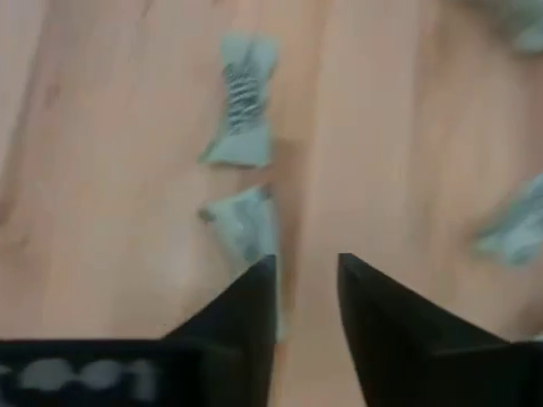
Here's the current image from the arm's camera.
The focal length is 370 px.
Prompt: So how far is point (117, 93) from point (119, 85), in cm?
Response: That's roughly 0.4 centimeters.

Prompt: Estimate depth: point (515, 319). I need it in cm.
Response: Close to 14.6 centimeters.

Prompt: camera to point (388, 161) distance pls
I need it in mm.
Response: The depth is 160 millimeters.

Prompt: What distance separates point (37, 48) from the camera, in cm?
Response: Somewhere near 17.1 centimeters.

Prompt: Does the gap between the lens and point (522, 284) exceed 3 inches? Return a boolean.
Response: True

